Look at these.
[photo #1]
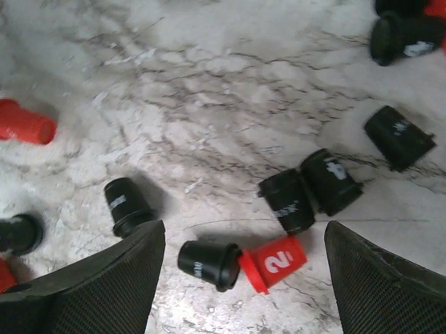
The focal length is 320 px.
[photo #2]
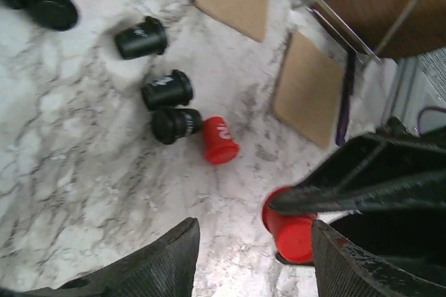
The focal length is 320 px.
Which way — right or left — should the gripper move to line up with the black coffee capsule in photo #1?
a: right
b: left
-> a
